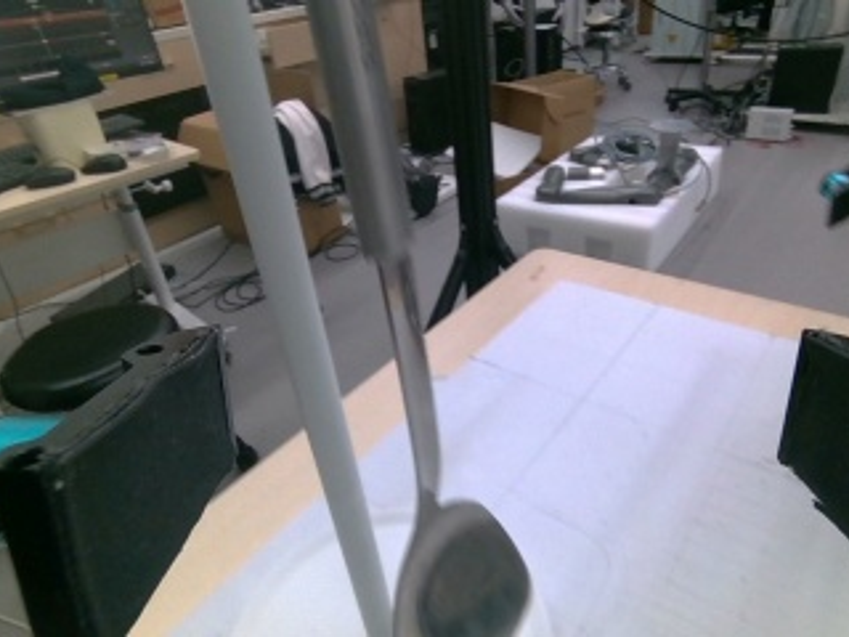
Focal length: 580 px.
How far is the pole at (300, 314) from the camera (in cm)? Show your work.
Actual span ~ 1.9 cm
Endpoints: (274, 322), (320, 309)
Span in pixels = sqrt((320 - 274)**2 + (322 - 309)**2) = 48 px
Distance = focal length * actual span / span in pixels = 580 * 1.9 / 48 = 23.0 cm
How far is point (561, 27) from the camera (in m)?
3.563
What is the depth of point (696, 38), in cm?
447.5
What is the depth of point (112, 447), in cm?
6.3
